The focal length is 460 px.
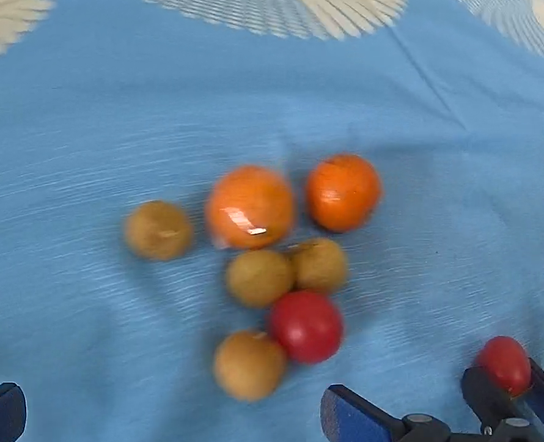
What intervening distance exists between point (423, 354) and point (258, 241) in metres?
0.092

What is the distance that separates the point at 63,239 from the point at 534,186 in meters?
0.278

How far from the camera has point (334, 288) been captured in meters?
0.189

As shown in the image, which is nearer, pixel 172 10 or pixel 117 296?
pixel 117 296

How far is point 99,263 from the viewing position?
18.6 centimetres

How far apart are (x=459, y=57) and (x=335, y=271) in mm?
229

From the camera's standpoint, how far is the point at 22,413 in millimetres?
109

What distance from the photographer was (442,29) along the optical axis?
0.329m

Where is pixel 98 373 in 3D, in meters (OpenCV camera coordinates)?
(-0.068, 0.060, 0.162)

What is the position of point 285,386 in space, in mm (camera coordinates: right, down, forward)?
(7, 66, 175)

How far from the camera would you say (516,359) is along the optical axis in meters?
0.182

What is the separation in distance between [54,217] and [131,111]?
72 millimetres

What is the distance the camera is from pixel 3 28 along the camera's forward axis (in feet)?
0.817

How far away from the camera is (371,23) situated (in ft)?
1.016

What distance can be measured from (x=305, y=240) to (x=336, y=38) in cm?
15.9

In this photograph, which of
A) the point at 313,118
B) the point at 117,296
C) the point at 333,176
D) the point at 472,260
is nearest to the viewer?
the point at 117,296

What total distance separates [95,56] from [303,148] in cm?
13.5

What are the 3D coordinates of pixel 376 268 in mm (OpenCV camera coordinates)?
(50, 21, 211)

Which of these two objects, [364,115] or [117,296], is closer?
[117,296]

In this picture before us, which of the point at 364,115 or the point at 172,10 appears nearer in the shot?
the point at 364,115

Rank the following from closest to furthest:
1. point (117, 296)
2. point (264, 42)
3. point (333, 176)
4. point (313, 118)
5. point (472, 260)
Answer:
point (117, 296), point (333, 176), point (472, 260), point (313, 118), point (264, 42)

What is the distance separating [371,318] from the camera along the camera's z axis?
0.649ft

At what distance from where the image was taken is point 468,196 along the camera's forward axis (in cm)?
24.5
